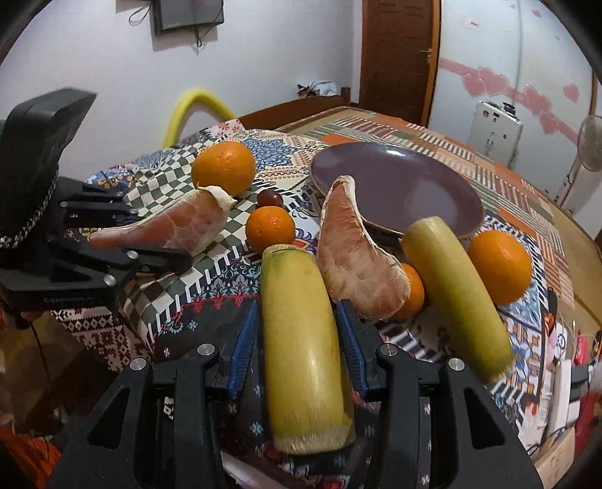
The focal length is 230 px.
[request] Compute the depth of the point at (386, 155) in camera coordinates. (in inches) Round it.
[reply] 11in
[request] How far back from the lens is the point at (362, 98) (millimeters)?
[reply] 2295mm
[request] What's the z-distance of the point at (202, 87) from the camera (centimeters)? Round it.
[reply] 104cm
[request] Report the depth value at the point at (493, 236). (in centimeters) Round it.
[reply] 13cm
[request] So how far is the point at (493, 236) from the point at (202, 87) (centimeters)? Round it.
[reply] 147cm
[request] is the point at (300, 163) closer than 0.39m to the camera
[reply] yes
